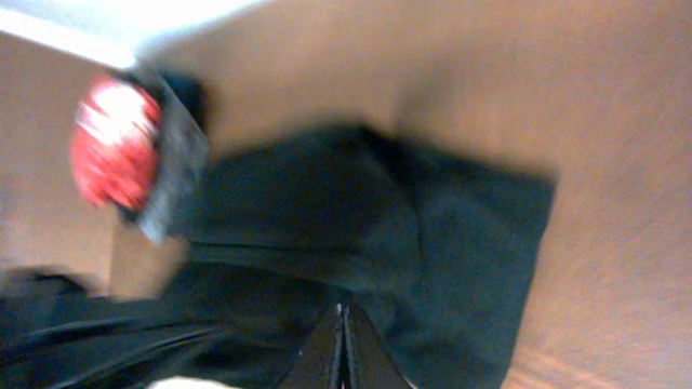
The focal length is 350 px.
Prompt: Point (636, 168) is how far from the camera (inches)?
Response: Close to 8.9 inches.

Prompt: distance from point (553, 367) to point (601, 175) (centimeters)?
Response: I'd say 14.0 centimeters.

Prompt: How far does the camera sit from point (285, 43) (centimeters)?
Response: The camera is 49.0 centimeters from point (285, 43).

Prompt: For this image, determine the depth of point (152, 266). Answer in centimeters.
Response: It's roughly 73.7 centimeters from the lens.

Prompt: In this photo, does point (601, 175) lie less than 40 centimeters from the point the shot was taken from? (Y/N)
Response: Y.

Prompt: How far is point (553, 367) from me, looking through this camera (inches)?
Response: It's about 9.8 inches away.

